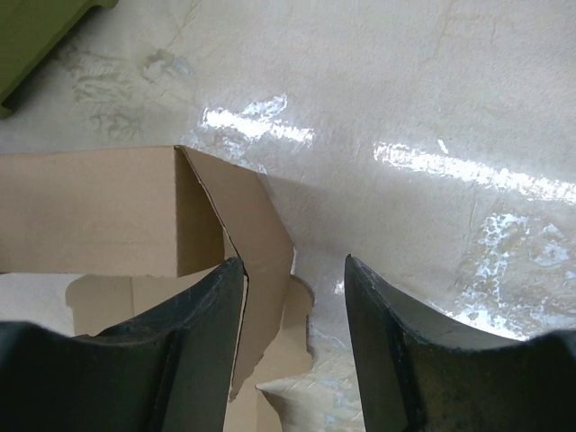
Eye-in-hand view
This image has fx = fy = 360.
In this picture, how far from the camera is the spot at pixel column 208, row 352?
9.2 cm.

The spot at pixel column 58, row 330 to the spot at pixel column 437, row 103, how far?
36.1 cm.

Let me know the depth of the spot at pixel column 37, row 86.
30.0 cm.

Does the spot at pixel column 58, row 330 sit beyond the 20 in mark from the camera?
No.

